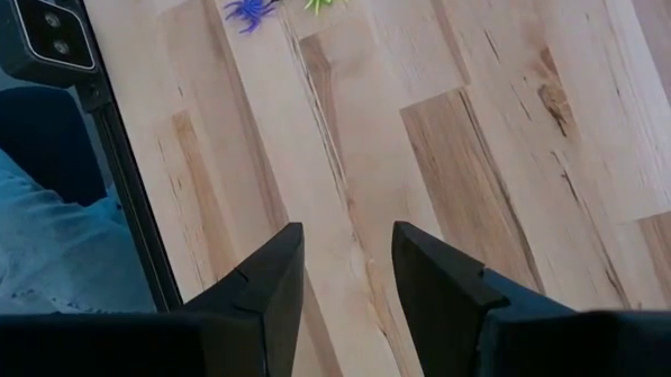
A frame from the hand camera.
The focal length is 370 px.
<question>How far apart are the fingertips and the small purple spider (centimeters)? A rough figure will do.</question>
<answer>19</answer>
